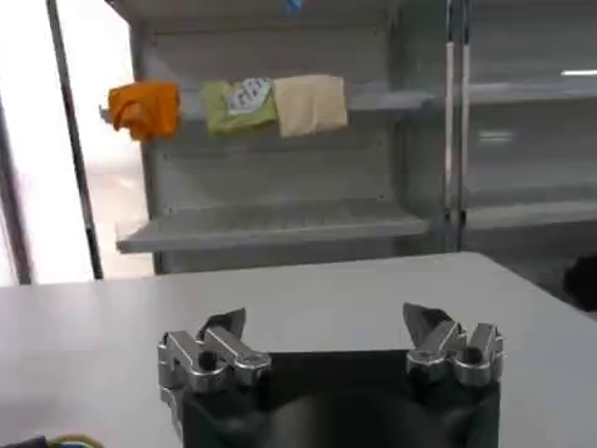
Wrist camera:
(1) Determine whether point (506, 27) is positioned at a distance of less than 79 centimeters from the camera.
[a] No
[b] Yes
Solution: a
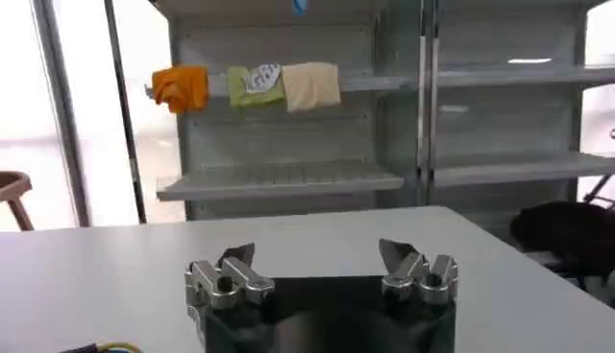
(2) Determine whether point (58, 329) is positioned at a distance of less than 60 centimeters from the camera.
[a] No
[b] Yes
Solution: b
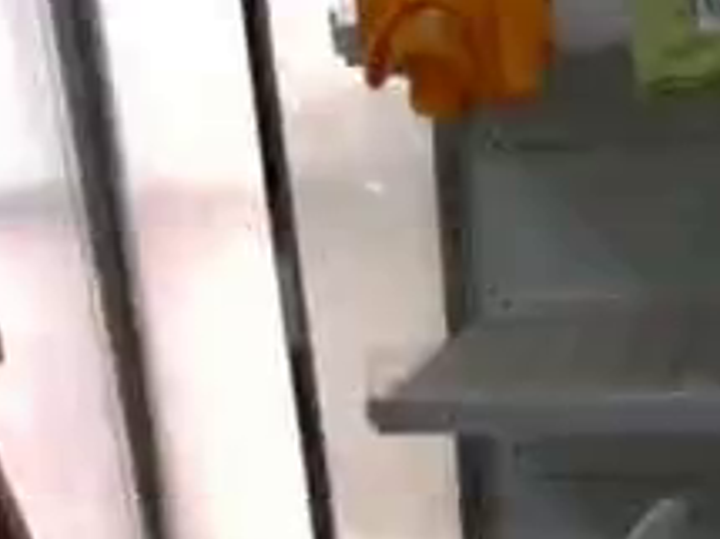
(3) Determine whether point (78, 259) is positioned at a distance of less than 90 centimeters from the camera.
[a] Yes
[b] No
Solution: b
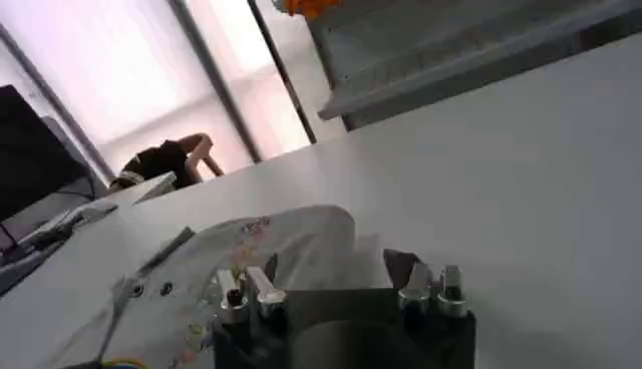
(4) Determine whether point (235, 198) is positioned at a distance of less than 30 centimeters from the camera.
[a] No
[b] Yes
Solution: a
